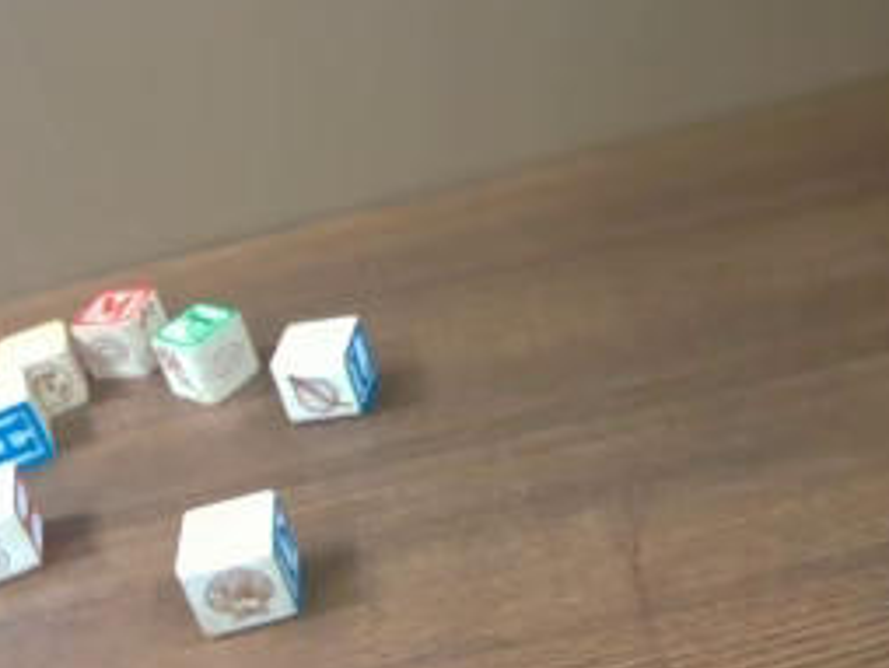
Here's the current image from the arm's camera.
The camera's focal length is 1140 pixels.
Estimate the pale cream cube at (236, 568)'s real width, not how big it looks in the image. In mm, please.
36 mm
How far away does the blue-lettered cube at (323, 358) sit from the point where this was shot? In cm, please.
44.4 cm
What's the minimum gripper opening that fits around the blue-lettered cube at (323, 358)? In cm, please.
3.8 cm
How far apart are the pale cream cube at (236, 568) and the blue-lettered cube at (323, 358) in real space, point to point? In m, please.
0.111 m
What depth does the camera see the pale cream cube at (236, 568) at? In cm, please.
34.7 cm
